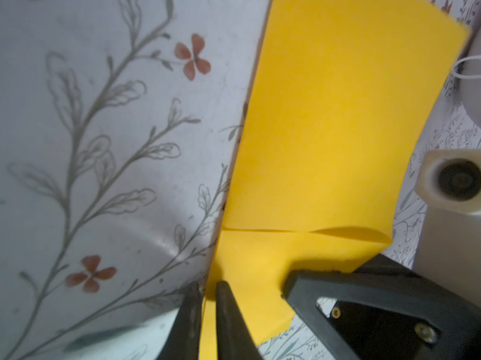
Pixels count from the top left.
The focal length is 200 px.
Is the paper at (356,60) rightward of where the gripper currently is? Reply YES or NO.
YES.
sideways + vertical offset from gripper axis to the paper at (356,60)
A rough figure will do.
7 cm to the right; 9 cm up.
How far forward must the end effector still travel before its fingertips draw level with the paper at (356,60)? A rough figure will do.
Approximately 4 cm.
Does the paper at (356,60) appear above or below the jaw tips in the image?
Above.
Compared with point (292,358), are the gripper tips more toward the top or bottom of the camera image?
Top.
